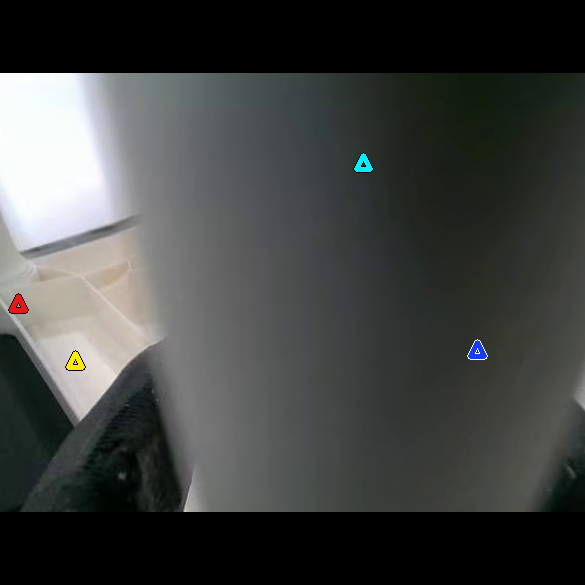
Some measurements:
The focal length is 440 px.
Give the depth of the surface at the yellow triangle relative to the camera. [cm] Approx. 28.5 cm
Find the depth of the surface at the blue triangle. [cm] Approx. 4.7 cm
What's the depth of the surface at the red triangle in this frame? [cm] Approx. 29.8 cm
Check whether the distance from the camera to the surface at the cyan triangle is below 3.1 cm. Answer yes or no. No
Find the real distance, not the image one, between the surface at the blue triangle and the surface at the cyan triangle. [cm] Approx. 2.3 cm
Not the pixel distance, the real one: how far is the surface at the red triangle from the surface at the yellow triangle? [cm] Approx. 6.0 cm
